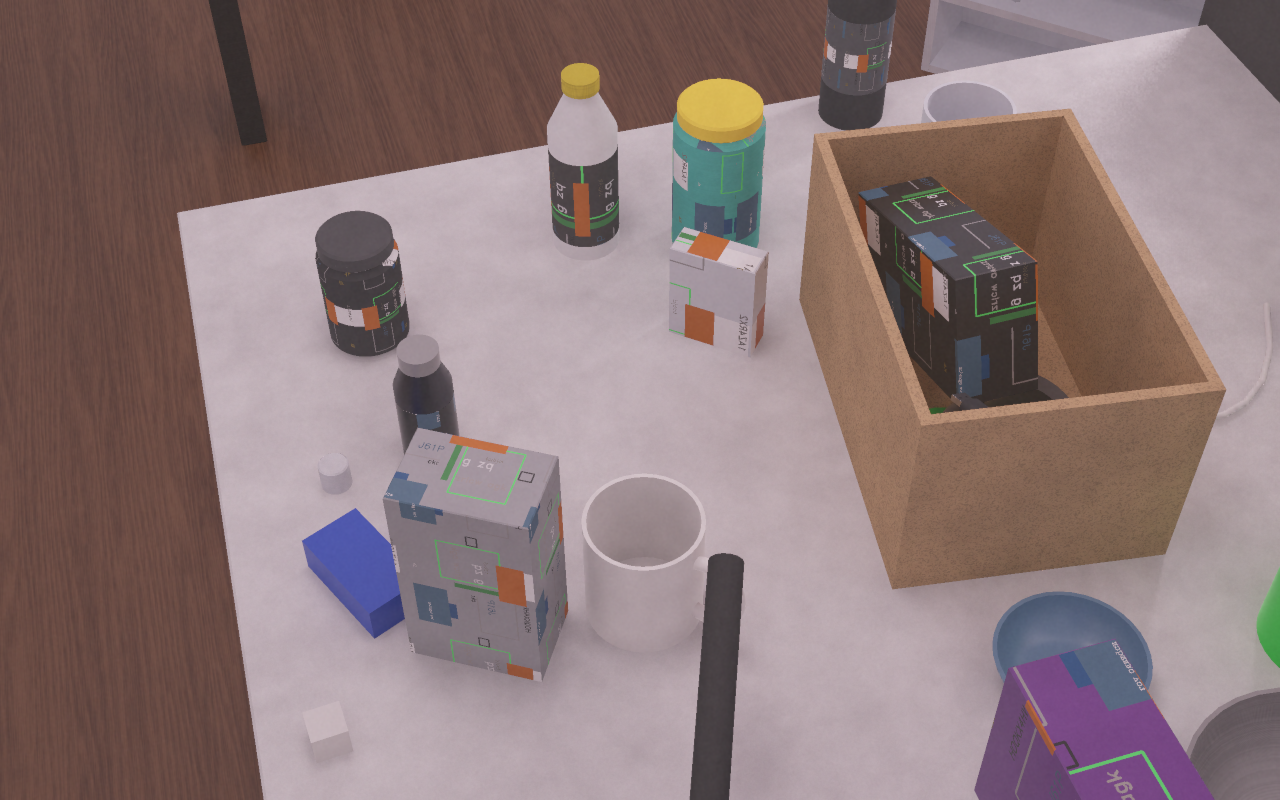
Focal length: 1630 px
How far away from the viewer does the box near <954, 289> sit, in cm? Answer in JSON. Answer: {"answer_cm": 107.8}
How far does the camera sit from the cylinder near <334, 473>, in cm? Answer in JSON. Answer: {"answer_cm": 118.6}
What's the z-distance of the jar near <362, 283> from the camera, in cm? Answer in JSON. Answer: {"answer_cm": 123.7}
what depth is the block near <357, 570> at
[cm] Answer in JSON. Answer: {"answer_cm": 111.8}
